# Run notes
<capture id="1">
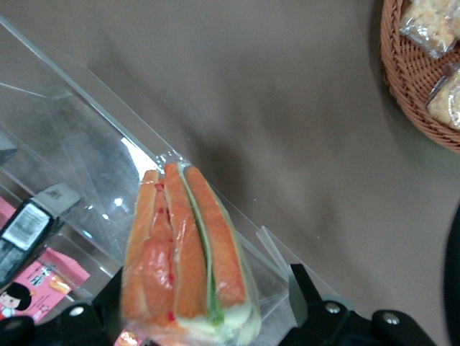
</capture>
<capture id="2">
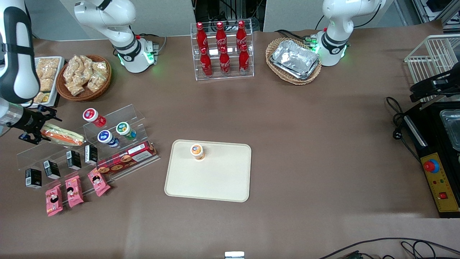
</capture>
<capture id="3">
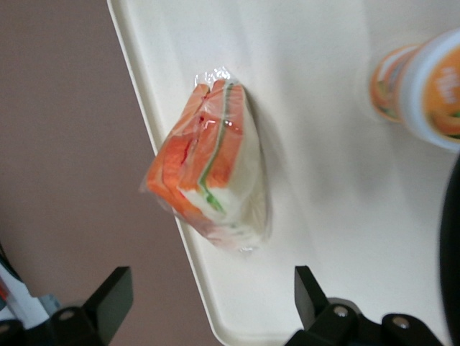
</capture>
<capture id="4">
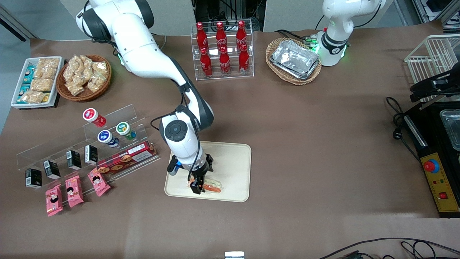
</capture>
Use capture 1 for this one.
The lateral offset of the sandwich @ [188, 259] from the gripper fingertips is 1.1 cm left.
